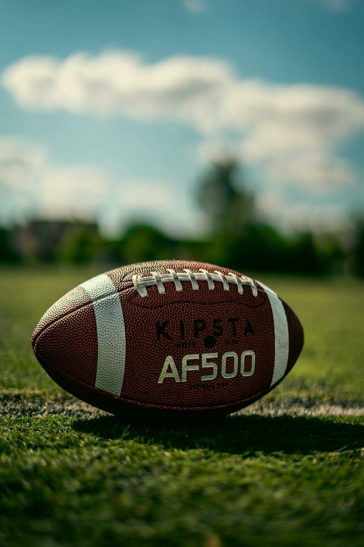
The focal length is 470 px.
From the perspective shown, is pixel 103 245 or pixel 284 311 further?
pixel 103 245

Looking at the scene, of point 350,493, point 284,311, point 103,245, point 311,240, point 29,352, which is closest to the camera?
point 350,493

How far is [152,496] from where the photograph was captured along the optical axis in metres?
1.39

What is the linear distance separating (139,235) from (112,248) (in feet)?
12.4

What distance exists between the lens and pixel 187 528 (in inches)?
48.5

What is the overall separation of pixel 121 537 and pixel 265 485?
501mm

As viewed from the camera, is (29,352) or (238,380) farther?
(29,352)

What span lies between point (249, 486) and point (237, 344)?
0.68 meters

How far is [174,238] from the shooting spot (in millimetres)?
52538

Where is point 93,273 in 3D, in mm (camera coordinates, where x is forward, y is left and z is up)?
(24317, 4586, 25)

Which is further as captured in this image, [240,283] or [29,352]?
[29,352]

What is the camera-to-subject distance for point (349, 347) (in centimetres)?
500

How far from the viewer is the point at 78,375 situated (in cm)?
201

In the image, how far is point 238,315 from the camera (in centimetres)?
210

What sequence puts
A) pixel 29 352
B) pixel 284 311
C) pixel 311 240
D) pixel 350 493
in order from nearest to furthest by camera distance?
pixel 350 493 → pixel 284 311 → pixel 29 352 → pixel 311 240

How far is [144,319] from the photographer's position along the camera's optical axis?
2.01 m

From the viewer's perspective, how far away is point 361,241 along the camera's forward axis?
29.4m

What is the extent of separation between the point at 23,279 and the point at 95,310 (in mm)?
16822

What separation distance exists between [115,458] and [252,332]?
810mm

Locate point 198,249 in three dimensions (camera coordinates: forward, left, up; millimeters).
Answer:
(41908, -1427, 2131)

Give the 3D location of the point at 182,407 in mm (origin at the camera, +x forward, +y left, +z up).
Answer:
(1979, -3, -566)

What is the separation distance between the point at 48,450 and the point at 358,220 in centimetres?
3054

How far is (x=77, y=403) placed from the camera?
2480 millimetres
